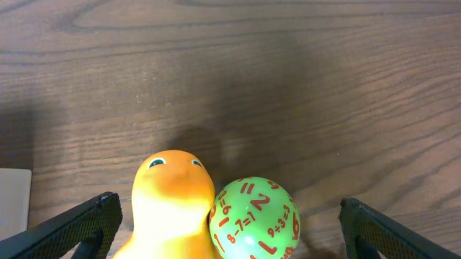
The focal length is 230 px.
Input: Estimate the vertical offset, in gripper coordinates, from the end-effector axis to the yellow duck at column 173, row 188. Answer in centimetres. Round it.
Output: down 3 cm
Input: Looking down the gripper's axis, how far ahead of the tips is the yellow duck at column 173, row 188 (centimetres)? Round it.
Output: 5 cm
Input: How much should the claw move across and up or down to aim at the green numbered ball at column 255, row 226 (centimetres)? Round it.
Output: right 2 cm / down 4 cm
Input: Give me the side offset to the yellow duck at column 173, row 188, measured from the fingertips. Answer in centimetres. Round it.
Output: left 4 cm
